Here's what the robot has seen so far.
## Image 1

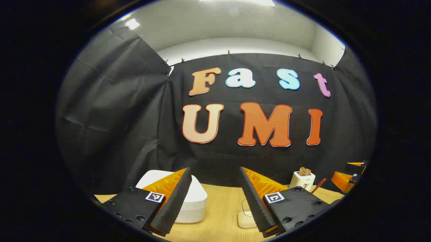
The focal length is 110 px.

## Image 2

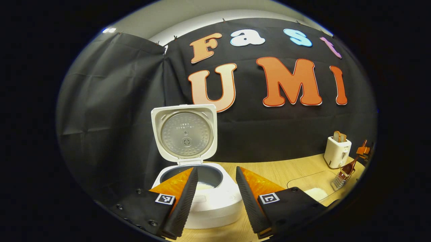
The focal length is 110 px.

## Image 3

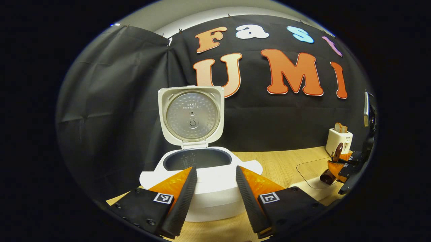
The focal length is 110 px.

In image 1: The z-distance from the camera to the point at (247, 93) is 732 mm.
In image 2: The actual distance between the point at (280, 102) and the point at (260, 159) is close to 413 mm.
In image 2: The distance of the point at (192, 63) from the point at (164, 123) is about 595 mm.
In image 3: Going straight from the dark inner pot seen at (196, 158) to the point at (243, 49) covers 707 mm.
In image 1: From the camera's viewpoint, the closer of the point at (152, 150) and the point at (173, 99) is the point at (152, 150).
